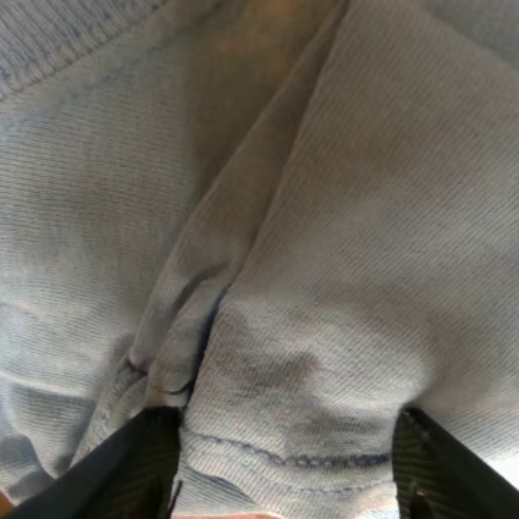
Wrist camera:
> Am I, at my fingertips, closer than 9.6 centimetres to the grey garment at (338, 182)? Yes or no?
yes
